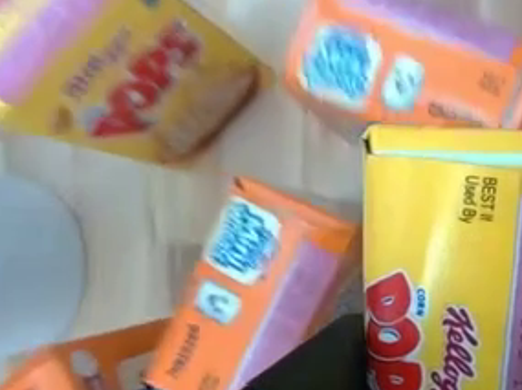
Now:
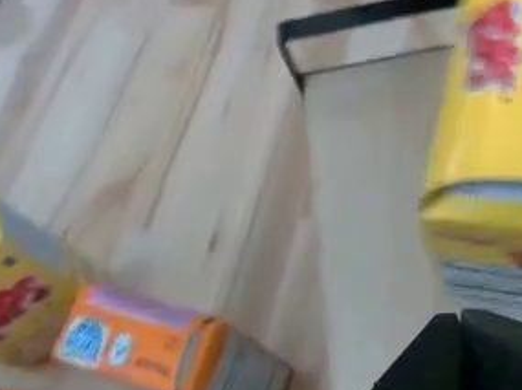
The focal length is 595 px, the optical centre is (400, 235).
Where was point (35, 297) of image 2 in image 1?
[183, 58]
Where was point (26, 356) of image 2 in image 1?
[176, 148]
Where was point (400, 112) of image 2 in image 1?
out of view
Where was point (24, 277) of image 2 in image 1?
[169, 24]
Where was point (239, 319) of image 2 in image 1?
hidden
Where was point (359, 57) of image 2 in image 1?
out of view
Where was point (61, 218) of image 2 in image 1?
out of view
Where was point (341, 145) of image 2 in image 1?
out of view
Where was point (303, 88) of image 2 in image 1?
out of view
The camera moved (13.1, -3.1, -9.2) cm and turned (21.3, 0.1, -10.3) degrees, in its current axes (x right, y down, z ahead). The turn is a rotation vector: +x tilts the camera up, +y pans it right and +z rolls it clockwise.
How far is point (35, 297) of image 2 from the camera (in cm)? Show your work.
Same point in image 1: (183, 58)
Lens distortion: small
Corrected for the turn = (183, 58) rotated by (-21.3, -0.1, 10.3) degrees = (207, 249)
Shift in x = 207 - 35 = 172 px
Pixels from centre = 207 - 400 = -193 px
Depth = (focal length × move right - pixels from centre × move ahead) / shift = (595 × 13.1 - (-193) × (-9.2)) / 172 = (7794.5 - 1775.6) / 172 = 6018.9 / 172 = 35.0 cm
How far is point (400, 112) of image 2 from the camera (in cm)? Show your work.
Same point in image 1: out of view, so can't triangulate
Estimated depth ≈ 28.3 cm
